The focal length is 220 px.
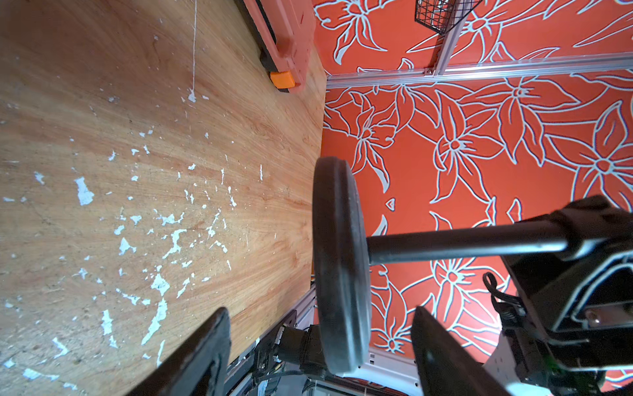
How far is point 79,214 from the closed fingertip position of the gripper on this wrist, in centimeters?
19.9

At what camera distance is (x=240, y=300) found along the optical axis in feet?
1.218

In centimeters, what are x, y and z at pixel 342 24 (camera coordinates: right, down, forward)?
(6.5, -45.4, 64.5)

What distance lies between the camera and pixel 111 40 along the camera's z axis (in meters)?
0.180

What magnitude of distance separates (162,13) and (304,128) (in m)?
0.417

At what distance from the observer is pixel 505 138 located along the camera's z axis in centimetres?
72.1

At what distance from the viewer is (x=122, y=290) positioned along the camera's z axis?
198 mm

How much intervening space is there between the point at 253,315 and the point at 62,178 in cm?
34.6

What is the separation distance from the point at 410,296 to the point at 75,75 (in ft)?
2.837

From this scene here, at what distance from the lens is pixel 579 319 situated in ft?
0.459

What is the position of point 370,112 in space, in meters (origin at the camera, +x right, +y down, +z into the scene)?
(0.192, -0.286, 0.857)

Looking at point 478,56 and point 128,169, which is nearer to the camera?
point 128,169

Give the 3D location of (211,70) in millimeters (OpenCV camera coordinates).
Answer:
(-140, -146, 285)

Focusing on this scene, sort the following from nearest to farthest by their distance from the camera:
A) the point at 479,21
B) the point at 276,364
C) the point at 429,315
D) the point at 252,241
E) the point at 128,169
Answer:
the point at 429,315 < the point at 128,169 < the point at 252,241 < the point at 276,364 < the point at 479,21

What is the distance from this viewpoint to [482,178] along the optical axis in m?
0.724

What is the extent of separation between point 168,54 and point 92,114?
0.097 m

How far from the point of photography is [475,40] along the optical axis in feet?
2.132

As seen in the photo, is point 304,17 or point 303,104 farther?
point 303,104

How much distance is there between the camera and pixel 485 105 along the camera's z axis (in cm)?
75.0

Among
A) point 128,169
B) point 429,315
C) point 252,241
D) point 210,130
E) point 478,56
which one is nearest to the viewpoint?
point 429,315

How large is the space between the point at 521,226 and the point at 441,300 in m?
0.715

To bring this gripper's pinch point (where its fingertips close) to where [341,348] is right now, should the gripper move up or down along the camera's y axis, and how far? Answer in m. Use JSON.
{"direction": "down", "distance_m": 0.021}

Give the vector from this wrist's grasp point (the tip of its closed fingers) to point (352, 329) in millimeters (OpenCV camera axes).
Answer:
(15, 11, 10)

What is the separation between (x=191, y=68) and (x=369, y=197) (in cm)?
66.9

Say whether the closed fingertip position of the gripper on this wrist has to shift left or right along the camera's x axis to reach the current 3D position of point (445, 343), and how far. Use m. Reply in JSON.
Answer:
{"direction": "right", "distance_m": 0.041}

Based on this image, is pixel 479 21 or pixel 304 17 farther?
pixel 479 21

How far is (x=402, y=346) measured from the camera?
74.1 centimetres
